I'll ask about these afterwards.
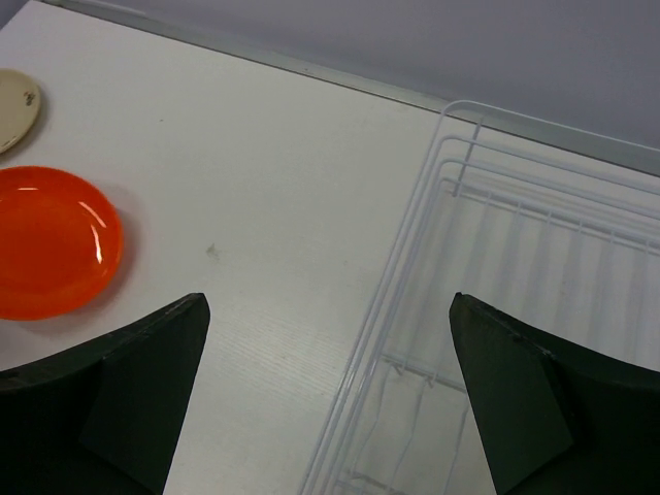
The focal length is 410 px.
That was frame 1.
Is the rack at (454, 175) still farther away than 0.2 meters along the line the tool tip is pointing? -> Yes.
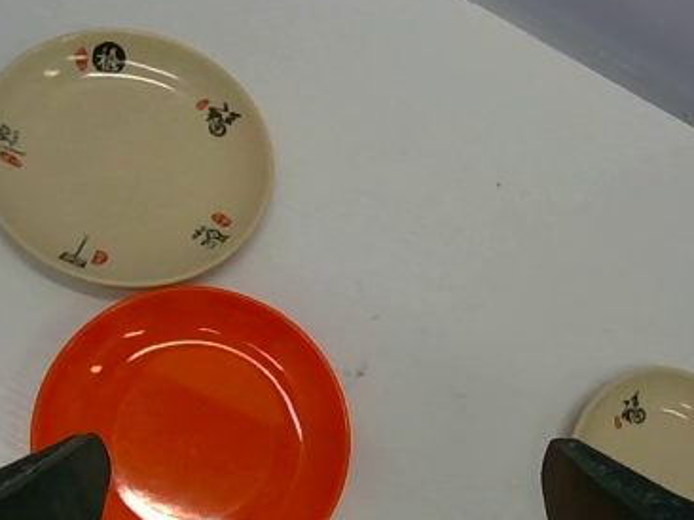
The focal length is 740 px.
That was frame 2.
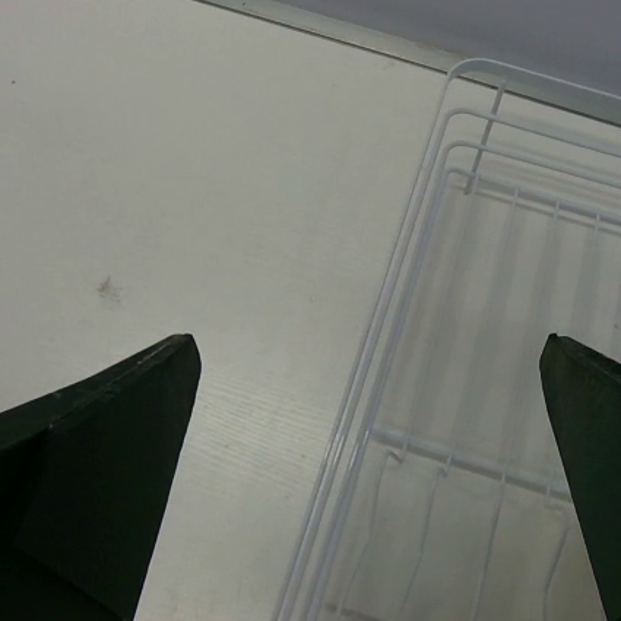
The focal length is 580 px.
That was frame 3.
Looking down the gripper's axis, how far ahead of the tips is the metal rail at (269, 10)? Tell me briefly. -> 0.409 meters ahead.
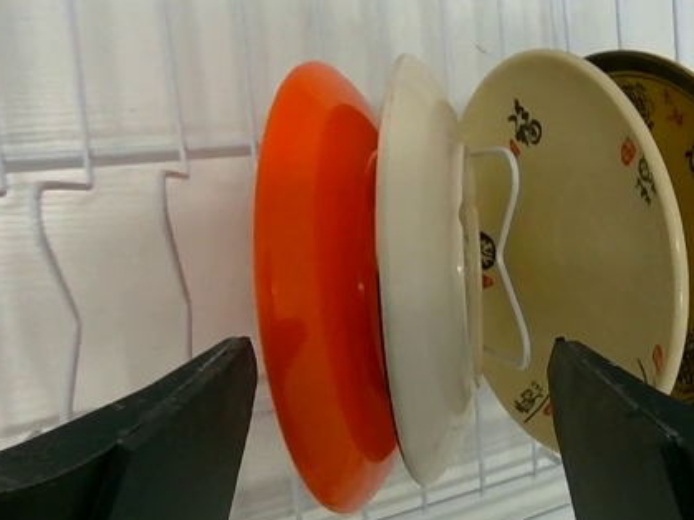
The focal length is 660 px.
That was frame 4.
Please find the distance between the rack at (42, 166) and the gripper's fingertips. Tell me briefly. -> Looks like 0.175 meters.
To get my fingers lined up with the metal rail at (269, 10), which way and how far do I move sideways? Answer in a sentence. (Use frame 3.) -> I'd say 0.086 meters to the left.
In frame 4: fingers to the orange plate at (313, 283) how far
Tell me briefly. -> Close to 0.035 meters.
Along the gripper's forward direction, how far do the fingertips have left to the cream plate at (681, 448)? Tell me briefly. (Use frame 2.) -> Looks like 0.165 meters.
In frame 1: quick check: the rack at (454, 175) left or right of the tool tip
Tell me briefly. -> Right, that's it.
